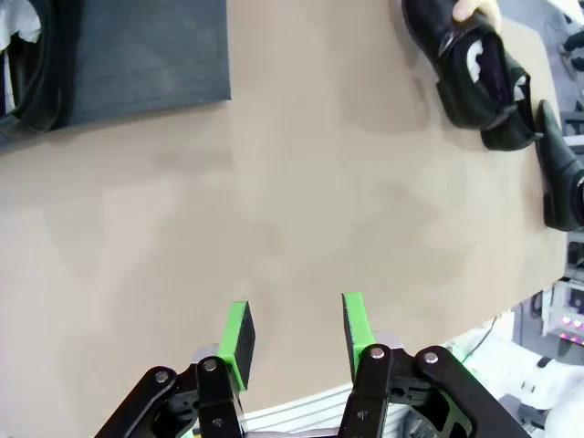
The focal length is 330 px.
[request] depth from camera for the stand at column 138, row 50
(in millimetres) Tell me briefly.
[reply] Looks like 256mm.
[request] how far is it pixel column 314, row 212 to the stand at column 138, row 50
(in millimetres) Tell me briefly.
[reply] approx 269mm
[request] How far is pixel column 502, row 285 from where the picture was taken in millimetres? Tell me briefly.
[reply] 532mm from the camera.
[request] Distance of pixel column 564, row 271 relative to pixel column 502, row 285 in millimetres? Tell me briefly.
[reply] Approximately 290mm.
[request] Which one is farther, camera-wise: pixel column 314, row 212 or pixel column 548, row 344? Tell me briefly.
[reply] Probably pixel column 548, row 344.
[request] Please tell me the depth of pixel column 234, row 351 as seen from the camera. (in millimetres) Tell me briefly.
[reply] 109mm or so.
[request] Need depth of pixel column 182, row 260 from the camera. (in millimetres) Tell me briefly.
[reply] Pixel column 182, row 260 sits about 361mm away.
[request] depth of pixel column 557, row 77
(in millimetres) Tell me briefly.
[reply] Around 1891mm.
